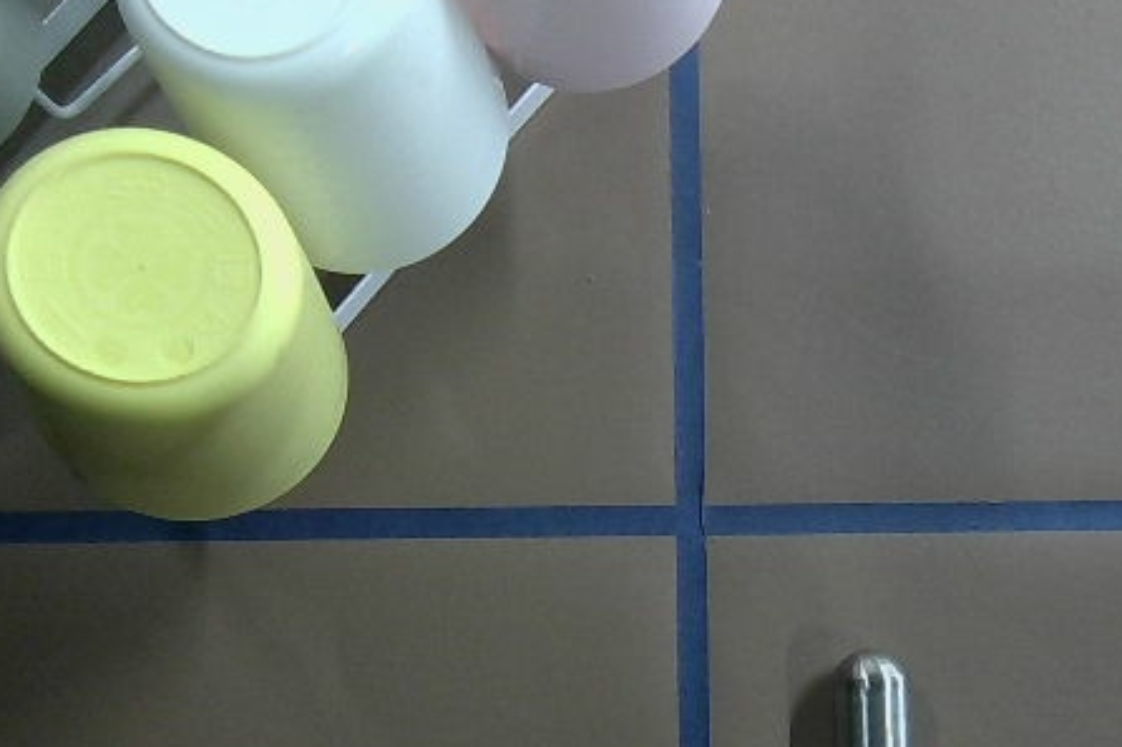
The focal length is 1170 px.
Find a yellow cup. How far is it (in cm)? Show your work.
Position in the image: (154, 308)
Edge pixels: (29, 390), (304, 253)
Size in the image = sqrt((304 - 29)^2 + (390 - 253)^2) = 307 px
Real size ≈ 5.6 cm
Depth = focal length * real size / size in the image = 1170 * 5.6 / 307 = 21.3 cm
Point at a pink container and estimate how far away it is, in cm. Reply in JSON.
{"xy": [584, 8], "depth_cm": 27.1}
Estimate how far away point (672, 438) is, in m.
0.38
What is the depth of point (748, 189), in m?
0.38
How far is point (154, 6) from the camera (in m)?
0.22
